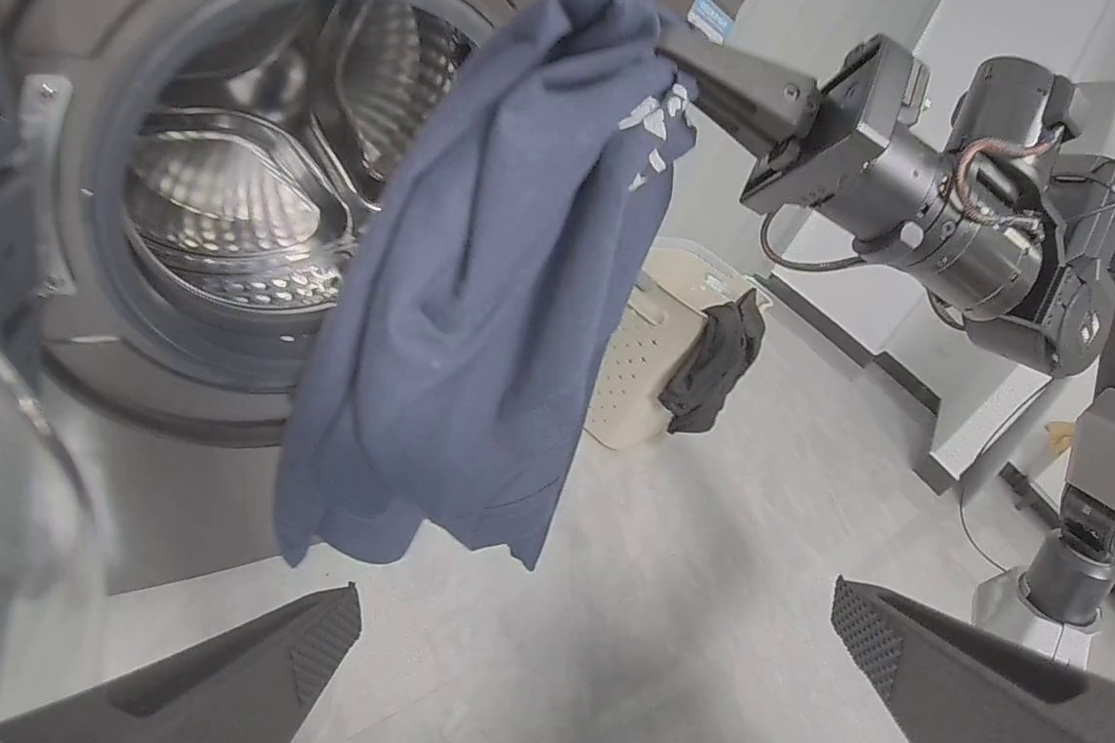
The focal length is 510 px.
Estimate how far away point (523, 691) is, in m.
0.536
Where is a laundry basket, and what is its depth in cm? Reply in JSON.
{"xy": [615, 424], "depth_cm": 94.2}
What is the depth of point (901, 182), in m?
0.185
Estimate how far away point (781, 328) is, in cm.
220.8
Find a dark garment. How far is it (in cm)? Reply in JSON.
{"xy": [725, 350], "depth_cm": 82.3}
